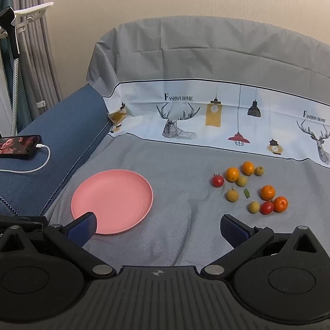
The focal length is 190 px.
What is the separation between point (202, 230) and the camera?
376 mm

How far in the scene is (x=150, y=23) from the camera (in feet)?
1.951

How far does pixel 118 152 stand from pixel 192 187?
260 mm

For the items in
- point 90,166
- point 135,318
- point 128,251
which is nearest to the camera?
point 135,318

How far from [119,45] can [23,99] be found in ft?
1.773

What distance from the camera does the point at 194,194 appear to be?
1.517ft

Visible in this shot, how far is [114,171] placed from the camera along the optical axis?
1.620 ft

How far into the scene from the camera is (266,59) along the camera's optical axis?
578 mm

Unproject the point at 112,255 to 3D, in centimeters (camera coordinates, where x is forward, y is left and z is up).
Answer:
(33.8, 10.3, -17.9)

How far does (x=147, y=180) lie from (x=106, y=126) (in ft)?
1.044

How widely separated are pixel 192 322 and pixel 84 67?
1.134 metres

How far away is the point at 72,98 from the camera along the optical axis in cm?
60.3

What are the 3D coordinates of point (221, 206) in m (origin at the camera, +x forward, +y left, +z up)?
(0.428, -0.134, -0.097)

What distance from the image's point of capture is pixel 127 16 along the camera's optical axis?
2.215ft

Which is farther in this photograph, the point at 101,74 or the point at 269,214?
the point at 101,74

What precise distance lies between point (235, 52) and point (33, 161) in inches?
28.70

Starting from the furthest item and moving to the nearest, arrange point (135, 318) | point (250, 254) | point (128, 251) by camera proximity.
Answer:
point (128, 251), point (250, 254), point (135, 318)

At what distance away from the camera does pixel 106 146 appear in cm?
62.2

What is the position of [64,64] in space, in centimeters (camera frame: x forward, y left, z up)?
(89.0, 58.3, 59.8)

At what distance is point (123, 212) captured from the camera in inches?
16.42

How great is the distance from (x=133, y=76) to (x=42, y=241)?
72.4cm

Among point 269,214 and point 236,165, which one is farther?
point 236,165

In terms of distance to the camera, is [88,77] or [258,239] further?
[88,77]
